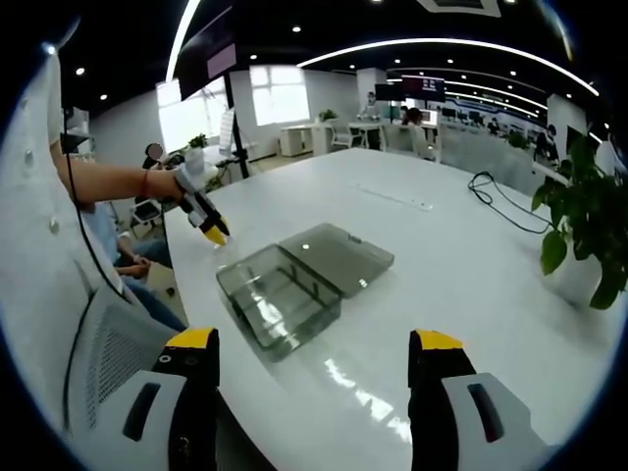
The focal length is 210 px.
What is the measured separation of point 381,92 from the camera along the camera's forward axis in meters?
2.946

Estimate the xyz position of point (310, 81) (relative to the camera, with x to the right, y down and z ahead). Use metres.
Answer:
(-0.118, -4.525, 4.679)

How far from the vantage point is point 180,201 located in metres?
0.337

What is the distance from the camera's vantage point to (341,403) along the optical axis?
166 millimetres

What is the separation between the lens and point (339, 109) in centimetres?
548.4

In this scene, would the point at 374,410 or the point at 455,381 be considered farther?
the point at 374,410

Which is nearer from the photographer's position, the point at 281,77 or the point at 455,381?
the point at 455,381

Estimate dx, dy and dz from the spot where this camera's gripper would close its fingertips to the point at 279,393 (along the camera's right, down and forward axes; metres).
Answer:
(-0.043, 0.106, 0.055)

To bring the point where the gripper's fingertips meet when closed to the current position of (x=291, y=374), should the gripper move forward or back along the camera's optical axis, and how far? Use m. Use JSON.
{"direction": "forward", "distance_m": 0.075}

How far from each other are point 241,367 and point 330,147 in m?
3.943

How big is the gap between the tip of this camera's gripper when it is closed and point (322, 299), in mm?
159

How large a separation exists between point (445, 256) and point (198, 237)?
1.865 feet

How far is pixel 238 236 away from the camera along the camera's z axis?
1.520 ft

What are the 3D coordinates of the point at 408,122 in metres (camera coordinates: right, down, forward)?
(0.910, -1.146, 1.630)

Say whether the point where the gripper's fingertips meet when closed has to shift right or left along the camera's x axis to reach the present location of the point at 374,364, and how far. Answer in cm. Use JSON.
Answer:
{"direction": "right", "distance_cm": 6.4}

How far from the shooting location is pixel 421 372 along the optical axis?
72 mm

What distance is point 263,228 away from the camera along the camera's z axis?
1.591 feet

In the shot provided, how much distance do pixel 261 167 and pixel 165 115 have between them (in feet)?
9.095

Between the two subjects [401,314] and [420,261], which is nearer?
[401,314]

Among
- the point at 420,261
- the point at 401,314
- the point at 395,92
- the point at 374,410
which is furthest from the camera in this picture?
the point at 395,92

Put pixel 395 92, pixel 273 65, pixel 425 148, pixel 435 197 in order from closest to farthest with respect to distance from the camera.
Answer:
pixel 435 197 → pixel 425 148 → pixel 395 92 → pixel 273 65

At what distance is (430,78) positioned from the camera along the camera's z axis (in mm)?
1680

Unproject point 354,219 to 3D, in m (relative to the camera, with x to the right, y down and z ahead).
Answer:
(0.093, -0.049, 0.477)

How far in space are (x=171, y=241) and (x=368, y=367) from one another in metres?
0.558

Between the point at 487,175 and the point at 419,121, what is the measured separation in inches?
58.17

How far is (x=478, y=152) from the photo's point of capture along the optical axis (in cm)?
108.8

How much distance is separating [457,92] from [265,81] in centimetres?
539.4
